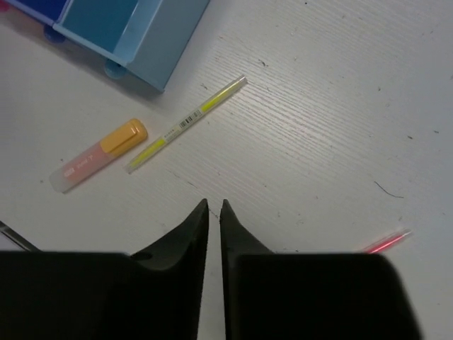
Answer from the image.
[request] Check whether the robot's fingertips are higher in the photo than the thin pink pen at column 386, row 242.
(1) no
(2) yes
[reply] 2
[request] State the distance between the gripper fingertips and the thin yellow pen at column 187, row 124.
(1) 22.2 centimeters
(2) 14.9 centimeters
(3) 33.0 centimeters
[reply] 2
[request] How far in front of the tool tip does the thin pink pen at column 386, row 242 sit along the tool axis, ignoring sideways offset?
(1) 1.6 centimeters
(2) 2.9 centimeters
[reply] 2
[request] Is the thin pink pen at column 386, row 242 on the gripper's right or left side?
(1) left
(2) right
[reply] 2
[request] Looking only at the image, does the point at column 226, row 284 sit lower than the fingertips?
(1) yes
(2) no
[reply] 1
